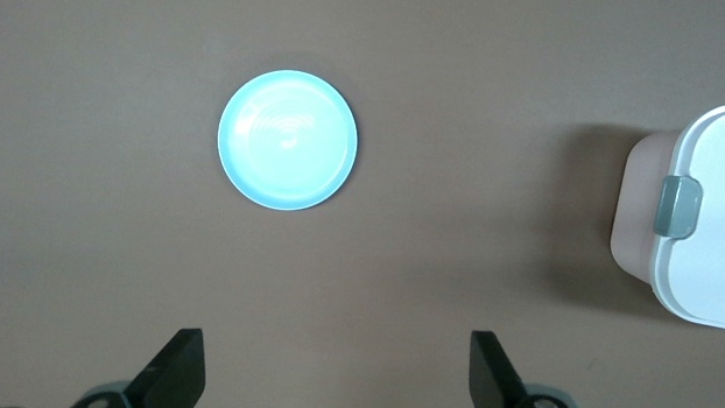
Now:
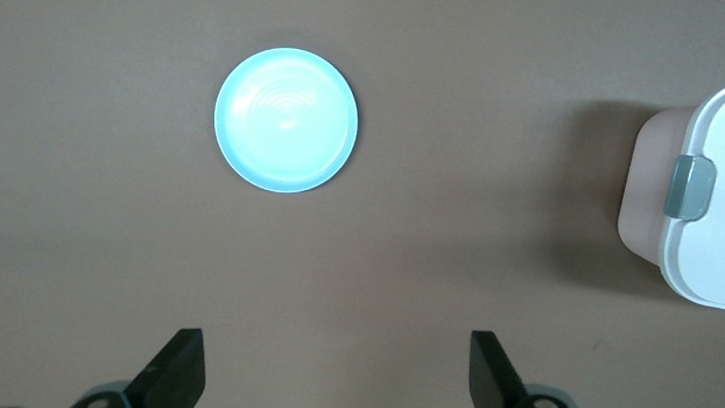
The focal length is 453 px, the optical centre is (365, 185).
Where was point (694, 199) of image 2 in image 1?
[682, 218]
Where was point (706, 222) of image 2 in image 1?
[695, 240]
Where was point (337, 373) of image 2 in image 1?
[334, 392]
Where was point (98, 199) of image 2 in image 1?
[101, 215]
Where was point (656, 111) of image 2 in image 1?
[645, 134]
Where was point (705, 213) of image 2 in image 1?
[693, 232]
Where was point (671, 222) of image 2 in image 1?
[661, 240]
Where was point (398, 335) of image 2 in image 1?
[395, 353]
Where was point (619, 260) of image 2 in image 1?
[612, 279]
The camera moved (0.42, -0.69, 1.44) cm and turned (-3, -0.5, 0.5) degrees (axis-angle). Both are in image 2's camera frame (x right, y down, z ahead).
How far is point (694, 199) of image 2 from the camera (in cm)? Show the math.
Same point in image 1: (682, 218)
Lens distortion: small
Without the rotation = (682, 218) rotated by (3, 0.5, -0.5) degrees = (687, 192)
Parallax in x = 687 - 694 = -7 px, too small to triangulate
Depth by eye ≈ 45.3 cm
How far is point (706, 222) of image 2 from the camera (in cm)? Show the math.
Same point in image 1: (695, 240)
Lens distortion: small
Without the rotation = (695, 240) rotated by (3, 0.5, -0.5) degrees = (700, 213)
Parallax in y = 213 - 222 = -9 px, too small to triangulate
Depth by eye ≈ 45.8 cm
